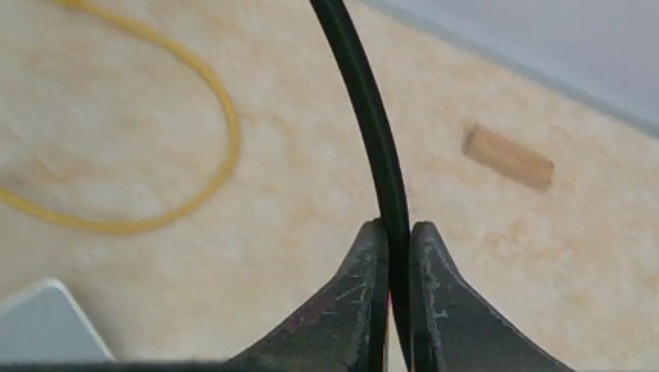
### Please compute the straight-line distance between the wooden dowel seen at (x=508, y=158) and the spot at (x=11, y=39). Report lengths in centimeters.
approximately 37.3 centimeters

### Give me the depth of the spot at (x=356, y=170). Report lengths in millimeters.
approximately 500 millimeters

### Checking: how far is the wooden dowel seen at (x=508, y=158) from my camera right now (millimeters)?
approximately 533 millimeters

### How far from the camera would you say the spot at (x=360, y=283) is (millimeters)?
approximately 105 millimeters

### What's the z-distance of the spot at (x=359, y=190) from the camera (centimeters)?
approximately 49.3 centimeters

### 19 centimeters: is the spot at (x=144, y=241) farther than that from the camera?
yes

